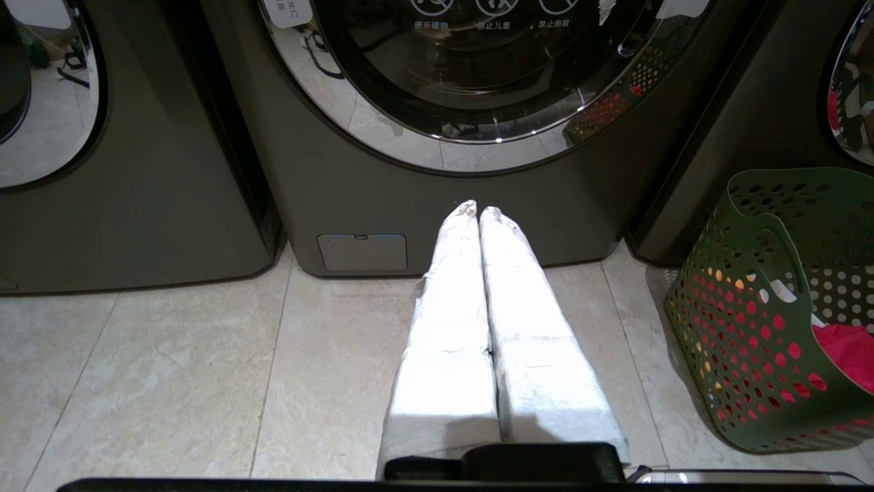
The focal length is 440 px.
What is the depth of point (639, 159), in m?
0.721
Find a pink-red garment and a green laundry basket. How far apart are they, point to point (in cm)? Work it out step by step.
Pink-red garment: at (844, 340), depth ≈ 67.5 cm
Green laundry basket: at (778, 267), depth ≈ 56.8 cm
Difference across the image ≈ 22.2 cm
Depth difference = 67.5 − 56.8 = 10.7 cm
Total distance = √(difference across the image² + depth difference²) = √(22.2² + 10.7²) = 24.6 cm
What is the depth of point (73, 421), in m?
0.725
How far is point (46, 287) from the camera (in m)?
0.839
